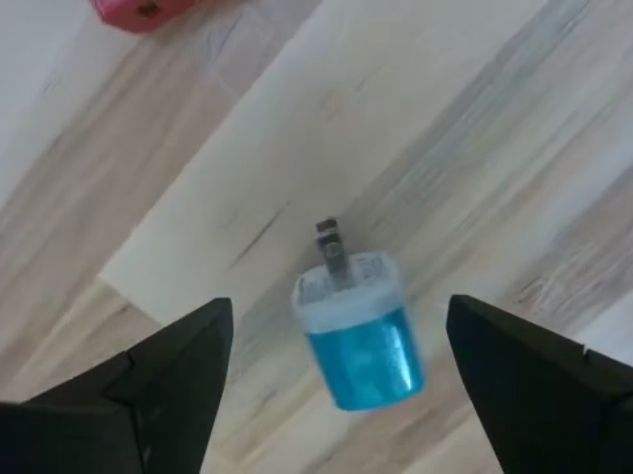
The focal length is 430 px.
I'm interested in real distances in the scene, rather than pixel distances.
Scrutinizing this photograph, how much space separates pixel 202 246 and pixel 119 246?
0.026m

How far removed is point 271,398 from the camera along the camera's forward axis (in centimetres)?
14.9

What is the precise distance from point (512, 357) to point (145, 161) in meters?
0.107

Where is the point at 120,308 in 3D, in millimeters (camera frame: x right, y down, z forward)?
(-64, 23, 137)

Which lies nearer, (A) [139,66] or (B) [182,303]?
(A) [139,66]

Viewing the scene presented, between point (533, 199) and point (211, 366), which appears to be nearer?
point (211, 366)

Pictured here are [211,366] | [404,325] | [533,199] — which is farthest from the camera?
[533,199]

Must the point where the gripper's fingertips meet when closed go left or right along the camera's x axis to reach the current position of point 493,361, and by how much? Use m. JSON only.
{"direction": "right", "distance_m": 0.028}

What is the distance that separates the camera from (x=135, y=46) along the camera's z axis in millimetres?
114

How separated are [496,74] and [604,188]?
5.0 cm

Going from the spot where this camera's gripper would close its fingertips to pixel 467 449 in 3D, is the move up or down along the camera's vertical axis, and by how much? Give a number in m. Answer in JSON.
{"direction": "down", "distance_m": 0.060}

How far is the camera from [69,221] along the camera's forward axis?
128mm

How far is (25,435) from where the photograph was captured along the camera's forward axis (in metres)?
0.037

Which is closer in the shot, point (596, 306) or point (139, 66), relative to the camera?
point (139, 66)

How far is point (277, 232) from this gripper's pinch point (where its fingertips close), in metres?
0.036

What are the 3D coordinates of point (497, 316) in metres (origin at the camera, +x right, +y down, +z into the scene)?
(0.039, 0.017, 0.092)

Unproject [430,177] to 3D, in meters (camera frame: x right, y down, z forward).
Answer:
(0.034, -0.018, 0.128)

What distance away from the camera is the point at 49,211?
5.00 inches

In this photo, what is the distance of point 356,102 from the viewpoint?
0.121 metres

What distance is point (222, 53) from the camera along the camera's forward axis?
0.116 m

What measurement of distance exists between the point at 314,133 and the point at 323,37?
0.084ft

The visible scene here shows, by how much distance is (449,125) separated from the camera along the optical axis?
0.406 ft

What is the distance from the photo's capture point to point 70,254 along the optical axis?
0.430 feet

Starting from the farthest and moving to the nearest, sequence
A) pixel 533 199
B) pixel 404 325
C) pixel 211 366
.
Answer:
pixel 533 199 > pixel 404 325 > pixel 211 366

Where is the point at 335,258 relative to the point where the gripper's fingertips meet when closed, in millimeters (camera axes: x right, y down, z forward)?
(-2, -13, 18)
